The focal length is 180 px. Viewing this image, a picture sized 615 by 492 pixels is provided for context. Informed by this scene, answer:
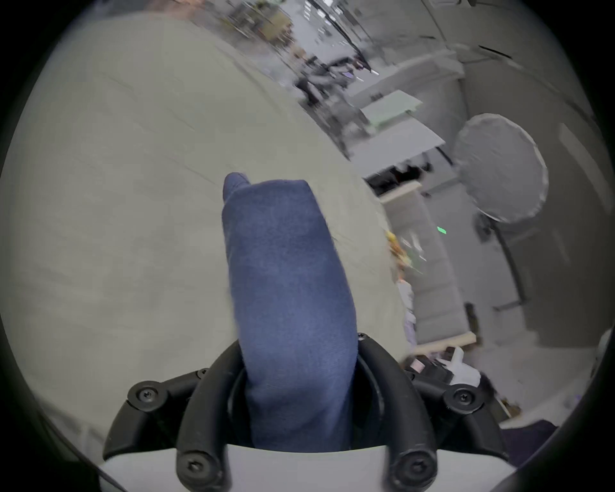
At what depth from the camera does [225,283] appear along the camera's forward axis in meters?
0.197

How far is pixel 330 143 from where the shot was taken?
87.5cm

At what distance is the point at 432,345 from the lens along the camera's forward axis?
0.845 metres

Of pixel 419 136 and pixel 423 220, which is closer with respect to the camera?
pixel 423 220

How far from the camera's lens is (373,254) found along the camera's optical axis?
71.5 centimetres

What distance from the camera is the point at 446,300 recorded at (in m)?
0.889

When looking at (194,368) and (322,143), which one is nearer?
(194,368)

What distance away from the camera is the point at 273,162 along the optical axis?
0.365 metres

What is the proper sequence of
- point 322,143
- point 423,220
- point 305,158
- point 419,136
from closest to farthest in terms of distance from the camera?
point 305,158, point 322,143, point 423,220, point 419,136

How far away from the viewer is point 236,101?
0.332 metres

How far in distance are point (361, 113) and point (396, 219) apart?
316.5 centimetres

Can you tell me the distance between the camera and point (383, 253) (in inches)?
35.06

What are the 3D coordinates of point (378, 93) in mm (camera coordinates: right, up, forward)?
(2091, 4578, 3905)

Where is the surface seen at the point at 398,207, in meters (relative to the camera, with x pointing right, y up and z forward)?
(0.718, 0.312, 1.308)

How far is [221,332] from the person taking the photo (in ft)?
0.559

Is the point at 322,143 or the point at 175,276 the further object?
the point at 322,143

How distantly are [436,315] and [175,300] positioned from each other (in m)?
1.252

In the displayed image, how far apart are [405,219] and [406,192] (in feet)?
0.824

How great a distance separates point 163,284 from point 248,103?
48.0 cm

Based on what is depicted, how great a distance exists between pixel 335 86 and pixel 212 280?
171.35 inches

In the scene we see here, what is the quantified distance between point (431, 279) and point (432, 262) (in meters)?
0.113

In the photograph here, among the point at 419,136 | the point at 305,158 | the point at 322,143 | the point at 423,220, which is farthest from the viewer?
the point at 419,136

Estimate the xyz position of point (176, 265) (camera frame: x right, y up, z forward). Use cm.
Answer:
(-13.7, -1.9, 15.7)
